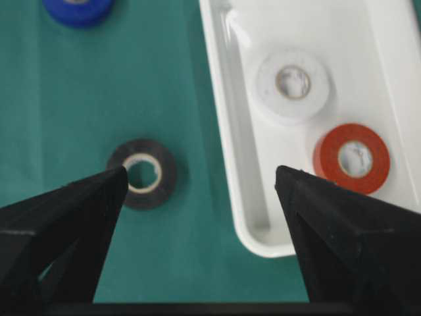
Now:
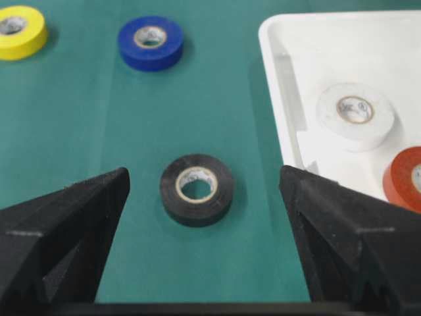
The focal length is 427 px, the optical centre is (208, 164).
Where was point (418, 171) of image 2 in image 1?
[344, 150]
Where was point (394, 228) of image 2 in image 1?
on the gripper
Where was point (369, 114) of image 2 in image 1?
[306, 86]
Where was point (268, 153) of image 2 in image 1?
[209, 129]
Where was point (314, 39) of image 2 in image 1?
out of view
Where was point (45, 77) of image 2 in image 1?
out of view
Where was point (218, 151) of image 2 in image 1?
[160, 128]
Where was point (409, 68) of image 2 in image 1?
[349, 22]
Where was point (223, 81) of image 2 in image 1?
[162, 41]
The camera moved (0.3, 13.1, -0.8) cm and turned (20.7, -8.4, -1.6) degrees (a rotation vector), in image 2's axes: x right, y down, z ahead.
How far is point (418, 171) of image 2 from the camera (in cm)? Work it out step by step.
In image 1: (344, 150)
Lens distortion: small
Without the rotation = (344, 150) rotated by (-20.7, 8.4, 1.6) degrees = (426, 319)
Disparity in y = 319 - 171 = 148 px
Pixels from centre = 319 - 164 = 155 px
Depth = (focal length · move down - pixels from centre · move ahead) / disparity = (427 · 13.1 - 155 · (-0.8)) / 148 = (5593.7 - (-124)) / 148 = 5717.7 / 148 = 38.6 cm
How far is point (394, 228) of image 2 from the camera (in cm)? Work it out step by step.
In image 1: it moves with the camera, so can't triangulate
Depth ≈ 9.1 cm
